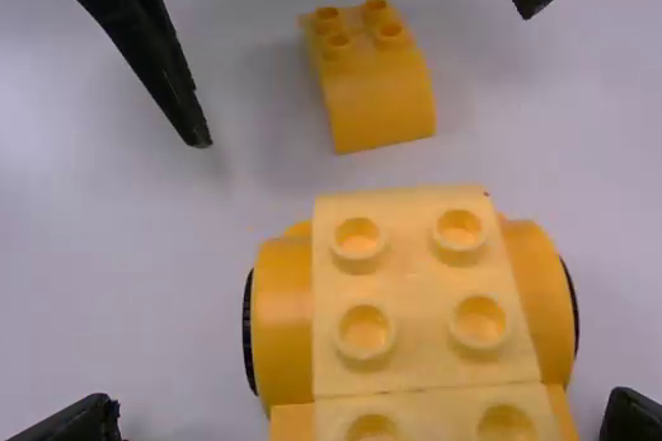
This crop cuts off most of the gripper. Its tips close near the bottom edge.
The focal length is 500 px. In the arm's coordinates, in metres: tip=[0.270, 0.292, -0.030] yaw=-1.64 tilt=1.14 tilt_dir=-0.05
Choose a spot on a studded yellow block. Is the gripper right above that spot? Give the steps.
Studded yellow block: pixel (365, 56)
Going straight down, the gripper lands at: (361, 419)
Gap right in the image ≈ 0.003 m
Gap up in the image ≈ 0.103 m
Image right, in the arm's axes = (cos(yaw), sin(yaw)) = (cos(-1.64), sin(-1.64)) = (-0.069, -0.998)
Image up, in the arm's axes = (-sin(yaw), cos(yaw)) = (0.998, -0.069)
Move = gap right × image right + gap up × image up = 0.003 × (-0.069, -0.998) + 0.103 × (0.998, -0.069) = (0.103, -0.010) m
Target = tip + move = (0.270, 0.292) + (0.103, -0.010) = (0.373, 0.282) m
Length of the move = √(0.103² + (-0.010)²) = 0.103 m
Lined up (within 0.02 m)? 0.103 ≥ 0.02, so no
